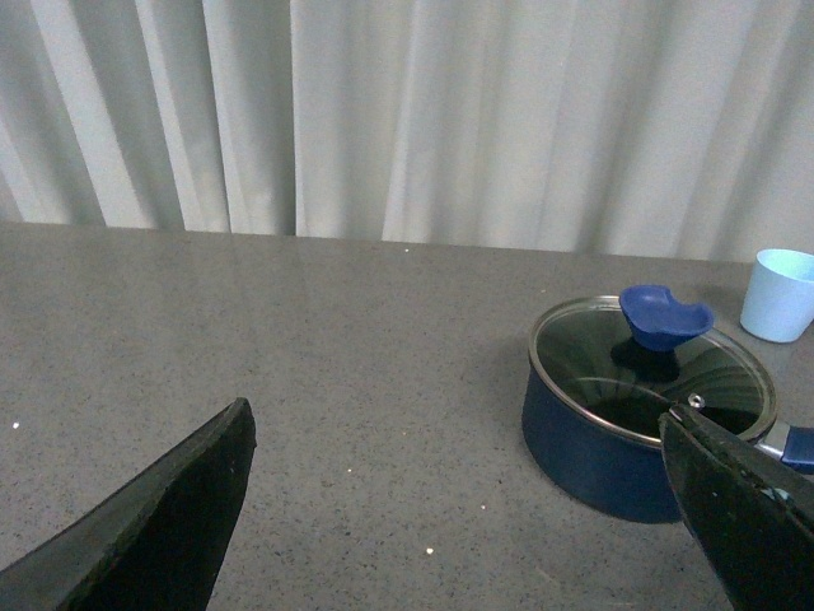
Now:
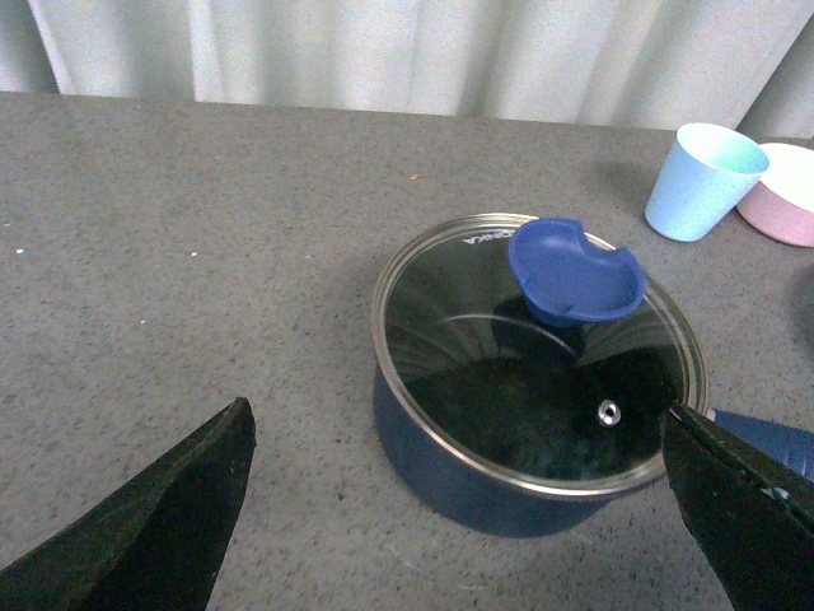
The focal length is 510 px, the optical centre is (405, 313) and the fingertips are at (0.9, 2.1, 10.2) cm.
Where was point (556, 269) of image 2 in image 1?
[651, 312]
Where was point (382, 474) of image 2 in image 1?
[530, 471]
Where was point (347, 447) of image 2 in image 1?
[503, 452]
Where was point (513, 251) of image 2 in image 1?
[621, 303]
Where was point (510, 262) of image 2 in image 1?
[620, 315]
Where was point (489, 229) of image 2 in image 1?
[605, 304]
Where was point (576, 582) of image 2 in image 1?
[689, 561]
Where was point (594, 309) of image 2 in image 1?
[677, 331]
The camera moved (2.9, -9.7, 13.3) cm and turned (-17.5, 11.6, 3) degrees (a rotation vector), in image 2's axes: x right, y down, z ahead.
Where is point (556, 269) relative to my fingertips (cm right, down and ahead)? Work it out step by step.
Match in image 1: (651, 312)
Lens distortion: small
With the camera's turn undone = (651, 312) rotated by (17.5, -11.6, -3) degrees = (537, 146)
Parallax in y = 146 − 269 = -123 px
Pixels from centre = 146 − 313 = -167 px
Depth = (focal length × move down − pixels from centre × move ahead) ÷ parallax = (510 × (-9.7) − (-167) × 13.3) ÷ (-123) = (-4947 − (-2221.1)) ÷ (-123) = -2725.9 ÷ (-123) = 22.2 cm
Right of the camera = (x − centre x) × depth ÷ focal length = (556 − 405) × 22.2 ÷ 510 = 6.6 cm
Down from the camera = (y − centre y) × depth ÷ focal length = (269 − 313) × 22.2 ÷ 510 = -1.9 cm
Offset = (right, down, depth) − fingertips = (6.6, -1.9, 22.2) − (0.9, 2.1, 10.2) = (5.7, -4.0, 12.0) cm
Would the fingertips close on that exact spot? no
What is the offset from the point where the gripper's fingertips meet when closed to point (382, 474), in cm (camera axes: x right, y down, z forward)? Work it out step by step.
Match in image 1: (530, 471)
Lens distortion: small
With the camera's turn undone = (530, 471) rotated by (17.5, -11.6, -3) degrees = (424, 304)
Parallax in y = 304 − 474 = -170 px
Pixels from centre = 304 − 313 = -9 px
Depth = (focal length × move down − pixels from centre × move ahead) ÷ parallax = (510 × (-9.7) − (-9) × 13.3) ÷ (-170) = (-4947 − (-119.7)) ÷ (-170) = -4827.3 ÷ (-170) = 28.4 cm
Right of the camera = (x − centre x) × depth ÷ focal length = (382 − 405) × 28.4 ÷ 510 = -1.3 cm
Down from the camera = (y − centre y) × depth ÷ focal length = (474 − 313) × 28.4 ÷ 510 = 9.0 cm
Offset = (right, down, depth) − fingertips = (-1.3, 9.0, 28.4) − (0.9, 2.1, 10.2) = (-2.2, 6.9, 18.2) cm
Would the fingertips close on that exact spot? no
